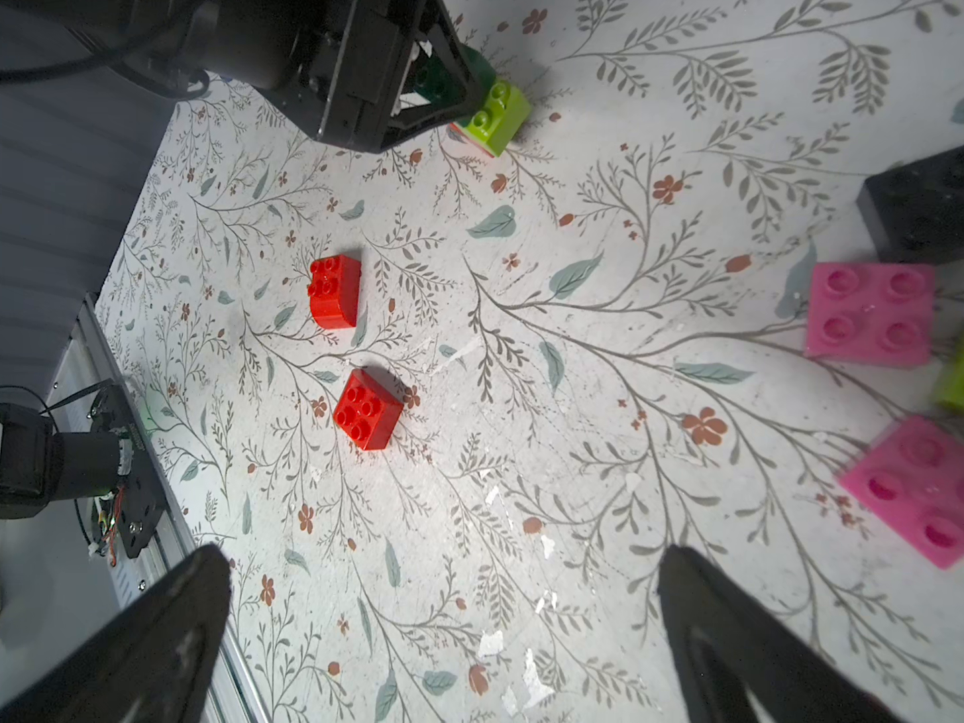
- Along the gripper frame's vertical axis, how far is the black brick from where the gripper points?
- up 0.054 m
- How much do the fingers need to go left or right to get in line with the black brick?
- right 0.165 m
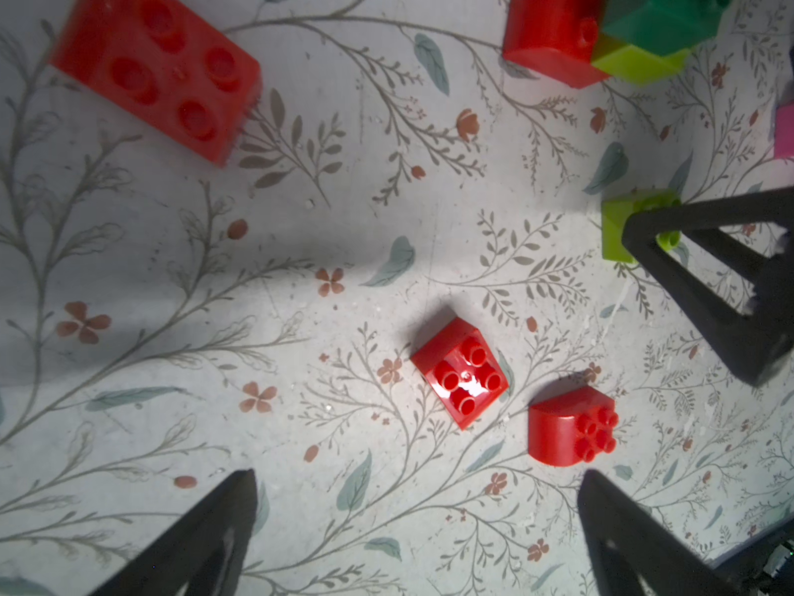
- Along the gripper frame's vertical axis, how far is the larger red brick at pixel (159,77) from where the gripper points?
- up 0.097 m
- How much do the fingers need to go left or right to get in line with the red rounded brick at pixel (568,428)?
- right 0.088 m
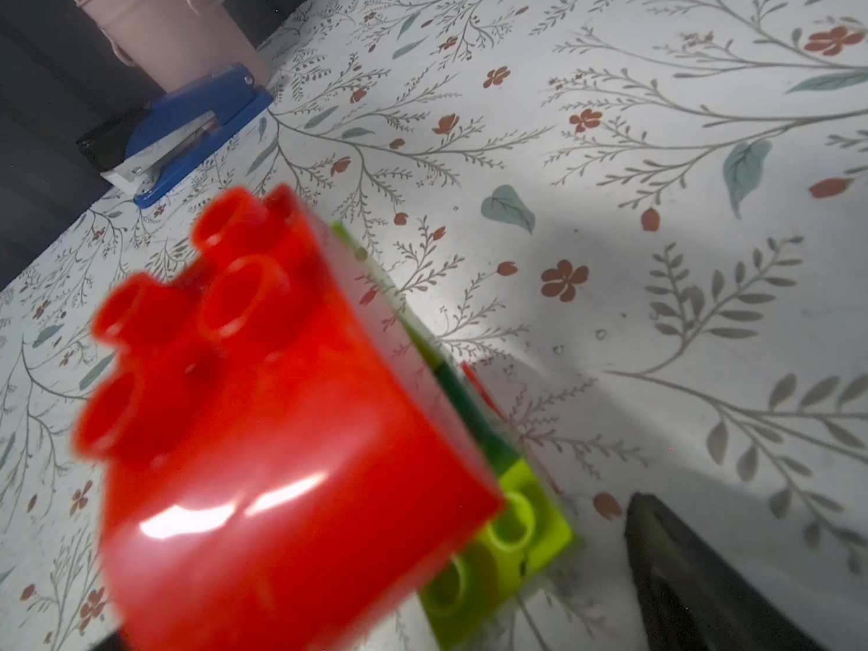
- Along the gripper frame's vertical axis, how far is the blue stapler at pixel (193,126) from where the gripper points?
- up 0.056 m
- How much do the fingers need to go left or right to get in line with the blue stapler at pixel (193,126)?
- left 0.238 m
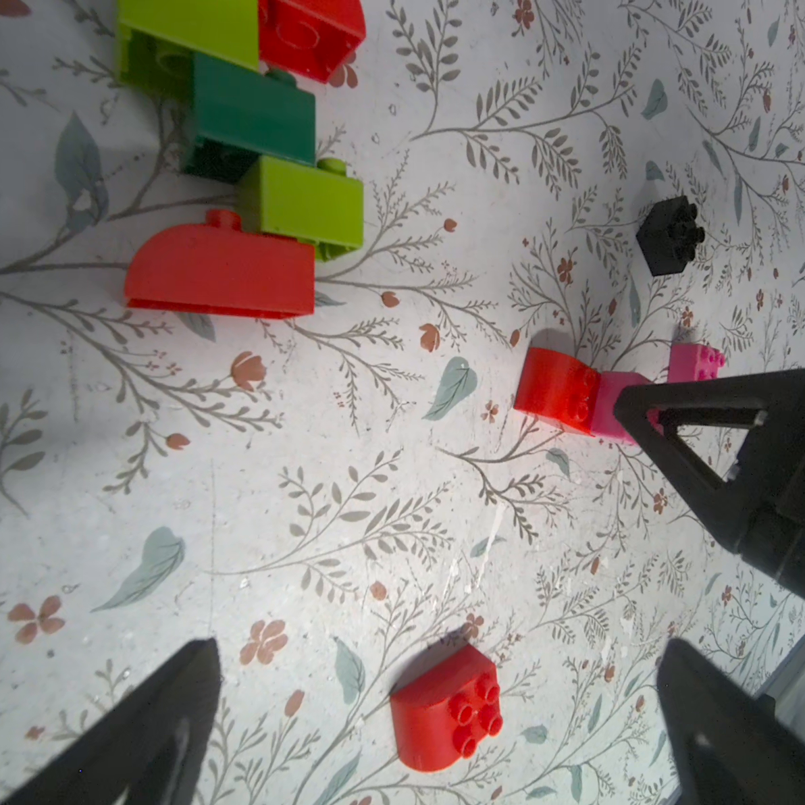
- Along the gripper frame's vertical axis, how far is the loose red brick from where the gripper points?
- down 0.113 m
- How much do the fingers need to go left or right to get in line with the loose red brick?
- right 0.006 m
